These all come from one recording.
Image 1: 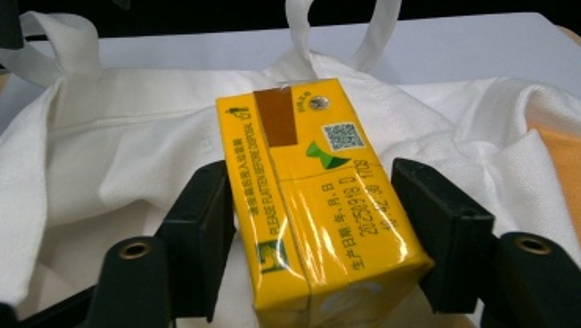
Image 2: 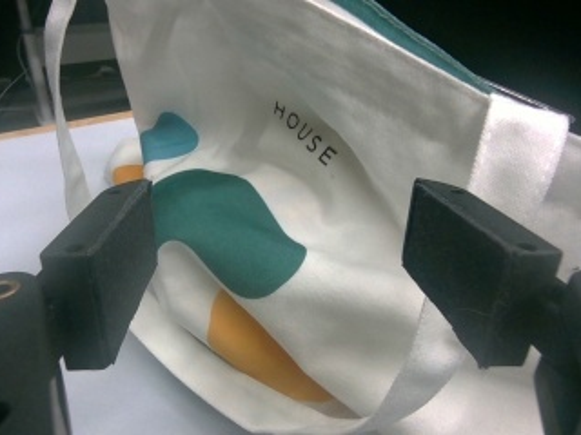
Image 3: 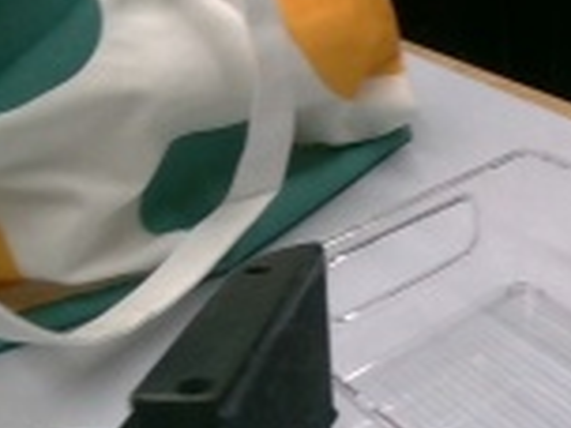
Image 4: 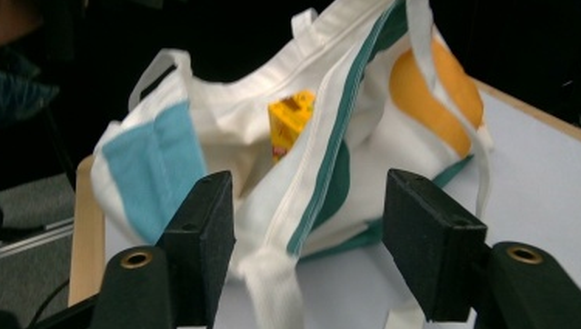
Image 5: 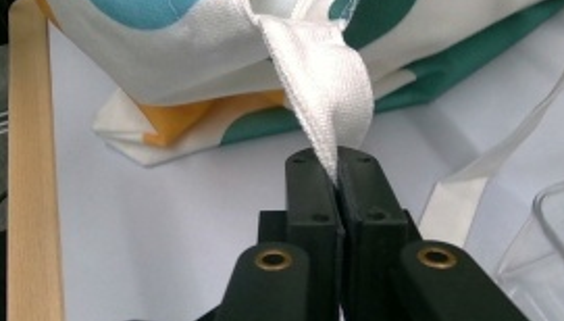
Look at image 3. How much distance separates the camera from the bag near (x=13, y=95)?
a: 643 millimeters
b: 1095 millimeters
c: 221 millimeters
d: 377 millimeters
d
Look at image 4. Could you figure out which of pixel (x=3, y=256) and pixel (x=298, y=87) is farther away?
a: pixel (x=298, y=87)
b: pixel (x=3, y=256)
b
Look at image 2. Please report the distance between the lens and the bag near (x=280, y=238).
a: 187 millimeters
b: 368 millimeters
a
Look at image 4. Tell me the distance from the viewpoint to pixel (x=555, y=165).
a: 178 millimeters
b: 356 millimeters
b
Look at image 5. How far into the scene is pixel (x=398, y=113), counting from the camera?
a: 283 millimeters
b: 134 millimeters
a
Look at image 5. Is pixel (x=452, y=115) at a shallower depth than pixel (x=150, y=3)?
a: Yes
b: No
b
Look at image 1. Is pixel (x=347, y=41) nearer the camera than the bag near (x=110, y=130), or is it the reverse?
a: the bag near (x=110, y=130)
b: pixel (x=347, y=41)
a
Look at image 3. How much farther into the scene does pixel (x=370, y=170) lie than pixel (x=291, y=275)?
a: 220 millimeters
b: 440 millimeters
b
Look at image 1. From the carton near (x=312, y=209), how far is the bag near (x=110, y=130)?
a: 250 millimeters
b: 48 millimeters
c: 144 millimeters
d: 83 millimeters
c
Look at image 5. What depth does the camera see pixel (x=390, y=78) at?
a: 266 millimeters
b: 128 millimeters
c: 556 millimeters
a
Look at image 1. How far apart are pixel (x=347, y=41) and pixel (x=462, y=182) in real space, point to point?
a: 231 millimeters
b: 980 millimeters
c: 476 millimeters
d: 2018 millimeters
a
